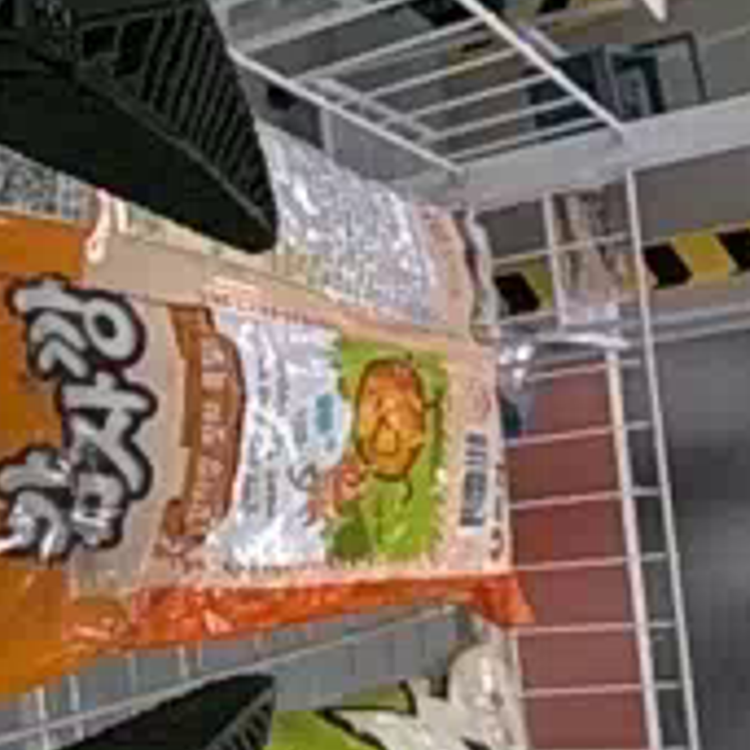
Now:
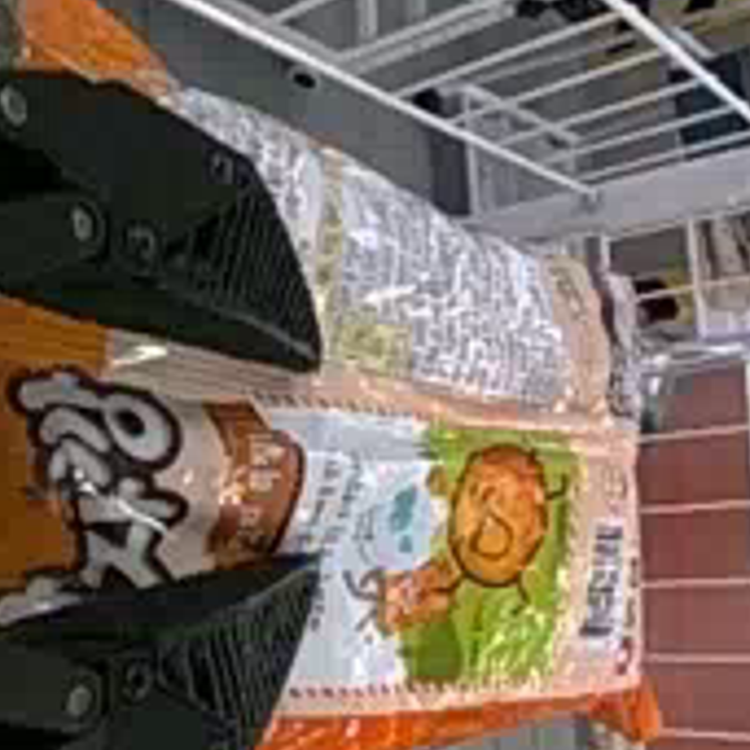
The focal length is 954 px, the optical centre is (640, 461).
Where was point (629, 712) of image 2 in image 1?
[501, 598]
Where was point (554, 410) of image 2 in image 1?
[429, 330]
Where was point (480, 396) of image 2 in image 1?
[372, 314]
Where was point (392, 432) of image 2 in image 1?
[312, 339]
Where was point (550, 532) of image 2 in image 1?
[429, 437]
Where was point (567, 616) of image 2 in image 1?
[448, 507]
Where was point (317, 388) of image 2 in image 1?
[252, 295]
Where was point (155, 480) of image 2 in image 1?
[126, 375]
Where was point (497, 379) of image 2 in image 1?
[386, 300]
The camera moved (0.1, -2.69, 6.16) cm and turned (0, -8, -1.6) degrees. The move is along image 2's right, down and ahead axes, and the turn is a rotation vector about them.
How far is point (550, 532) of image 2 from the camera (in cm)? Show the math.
Match in image 1: (429, 437)
Lens distortion: small
Corrected for the turn = (429, 437) rotated by (0, 8, 1.6) degrees = (566, 434)
Shift in y = 434 - 532 = -98 px
Pixels from centre = 434 - 461 = -27 px
Depth = (focal length * move down - pixels from centre * move ahead) / shift = (954 * (-2.69) - (-27) * 6.16) / (-98) = (-2566.26 - (-166.32)) / (-98) = -2399.94 / (-98) = 24.5 cm
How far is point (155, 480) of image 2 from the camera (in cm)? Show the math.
Match in image 1: (126, 375)
Lens distortion: small
Corrected for the turn = (126, 375) rotated by (0, 8, 1.6) degrees = (289, 369)
Shift in x = 289 - 155 = 134 px
Pixels from centre = 289 - 640 = -351 px
Depth = (focal length * move right - pixels from centre * move ahead) / shift = (954 * 0.1 - (-351) * 6.16) / 134 = (95.4 - (-2162.16)) / 134 = 2257.56 / 134 = 16.8 cm
